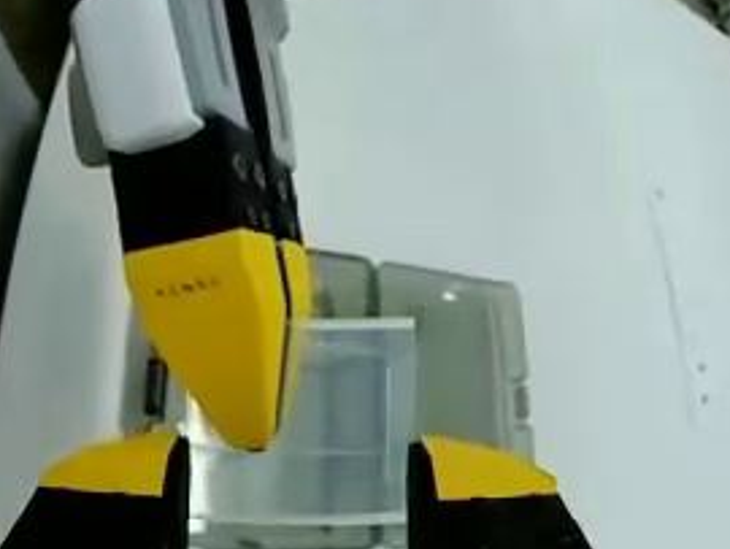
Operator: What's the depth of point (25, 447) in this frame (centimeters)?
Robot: Close to 24.4 cm.
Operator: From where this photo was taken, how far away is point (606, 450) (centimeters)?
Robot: Maybe 41.9 cm.
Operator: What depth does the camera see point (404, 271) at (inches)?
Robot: 13.4 in from the camera.
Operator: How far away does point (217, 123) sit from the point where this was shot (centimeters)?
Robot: Maybe 10.2 cm.
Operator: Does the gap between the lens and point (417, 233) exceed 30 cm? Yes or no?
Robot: Yes
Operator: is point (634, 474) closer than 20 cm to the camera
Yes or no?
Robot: No
